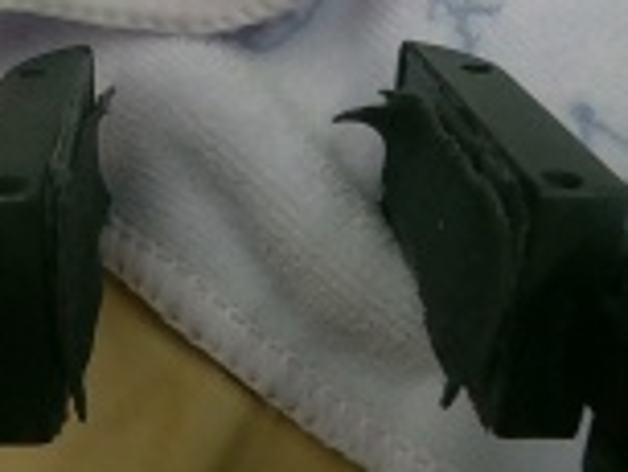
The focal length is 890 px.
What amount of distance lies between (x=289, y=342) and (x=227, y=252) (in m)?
0.015

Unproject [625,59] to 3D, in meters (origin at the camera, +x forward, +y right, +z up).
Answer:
(0.110, 0.037, 0.021)

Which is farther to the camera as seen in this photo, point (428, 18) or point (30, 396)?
point (428, 18)

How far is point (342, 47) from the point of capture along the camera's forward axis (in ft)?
0.351

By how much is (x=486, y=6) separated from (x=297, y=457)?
5.8 cm

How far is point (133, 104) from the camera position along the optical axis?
10.0 centimetres

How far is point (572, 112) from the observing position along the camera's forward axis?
0.109 metres

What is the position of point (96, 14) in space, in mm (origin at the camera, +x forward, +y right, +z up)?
(99, -25, 26)

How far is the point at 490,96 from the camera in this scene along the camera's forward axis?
8.9 cm

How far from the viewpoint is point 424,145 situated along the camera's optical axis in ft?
0.306

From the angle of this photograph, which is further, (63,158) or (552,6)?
(552,6)

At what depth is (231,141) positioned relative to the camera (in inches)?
3.89

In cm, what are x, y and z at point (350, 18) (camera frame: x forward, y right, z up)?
(10.8, 0.4, 2.6)

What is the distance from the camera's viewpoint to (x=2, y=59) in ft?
0.327

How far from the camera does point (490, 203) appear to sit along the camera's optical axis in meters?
0.081

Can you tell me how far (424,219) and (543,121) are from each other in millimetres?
16

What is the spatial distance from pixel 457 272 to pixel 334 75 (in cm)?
3.2

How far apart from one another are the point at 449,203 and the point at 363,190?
0.017 meters

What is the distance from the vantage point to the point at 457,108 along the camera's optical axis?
89mm

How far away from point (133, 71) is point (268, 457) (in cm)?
4.7

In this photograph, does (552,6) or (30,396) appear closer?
(30,396)
